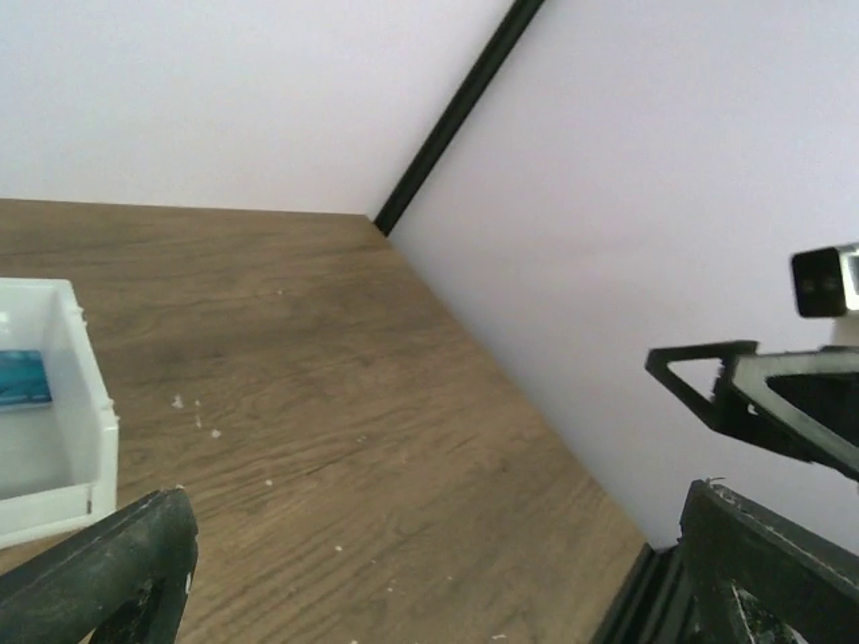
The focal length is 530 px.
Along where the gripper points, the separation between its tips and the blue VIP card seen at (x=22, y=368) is 28.3cm.
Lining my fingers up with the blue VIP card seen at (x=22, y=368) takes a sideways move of 32.4cm left.
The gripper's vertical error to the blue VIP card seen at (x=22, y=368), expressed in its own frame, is 12.9cm down.
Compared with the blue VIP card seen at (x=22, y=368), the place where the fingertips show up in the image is lower.
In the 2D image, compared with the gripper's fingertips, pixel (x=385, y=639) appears lower.
